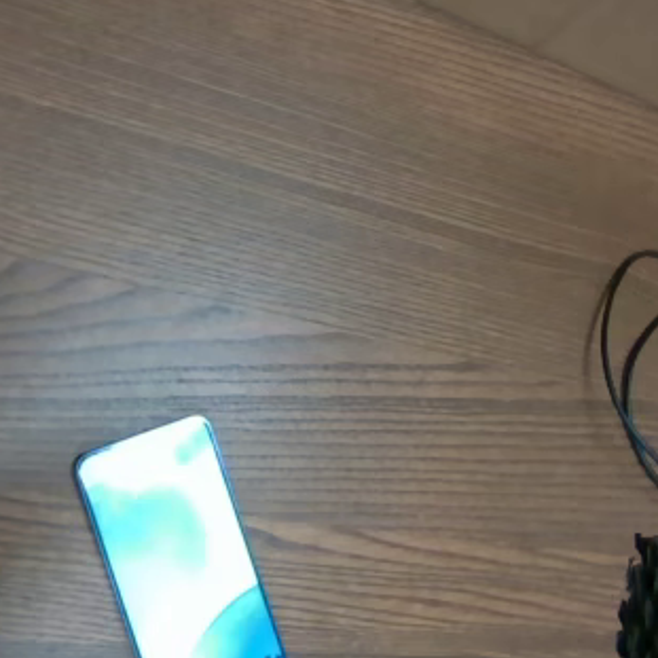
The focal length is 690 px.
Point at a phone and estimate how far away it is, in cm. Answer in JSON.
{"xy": [153, 483], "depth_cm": 37.1}
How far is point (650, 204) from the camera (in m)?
0.570
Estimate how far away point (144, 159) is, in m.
0.404
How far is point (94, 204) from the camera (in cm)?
38.9
